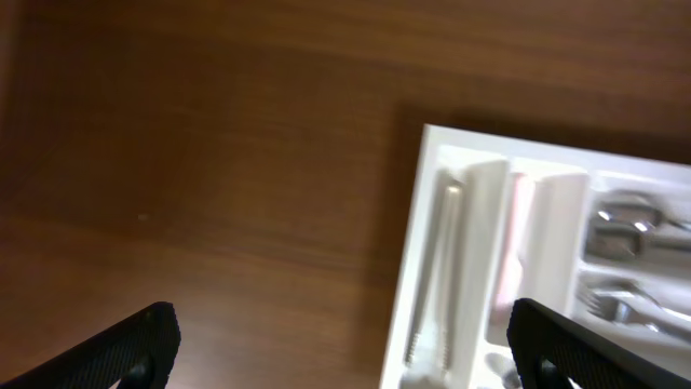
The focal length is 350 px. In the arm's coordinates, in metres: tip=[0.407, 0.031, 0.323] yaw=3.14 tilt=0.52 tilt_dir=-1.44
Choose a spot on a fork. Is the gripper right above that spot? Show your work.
Fork: pixel (608, 307)
Going straight down, the gripper lands at: (367, 239)
Error right in the picture ~ 0.276 m
Error up in the picture ~ -0.075 m
Picture right, in the arm's axes = (cos(yaw), sin(yaw)) = (cos(3.14), sin(3.14)) = (-1.000, 0.002)
Picture up, in the arm's axes = (-sin(yaw), cos(yaw)) = (-0.002, -1.000)
Move = error right * picture right + error up * picture up = 0.276 * (-1.000, 0.002) + (-0.075) * (-0.002, -1.000) = (-0.276, 0.076) m
Goal = tip + move = (0.407, 0.031) + (-0.276, 0.076) = (0.131, 0.107) m
Distance to move = sqrt((-0.276)**2 + 0.076**2) = 0.286 m
Lined up (within 0.02 m)? 0.286 >= 0.02, so no
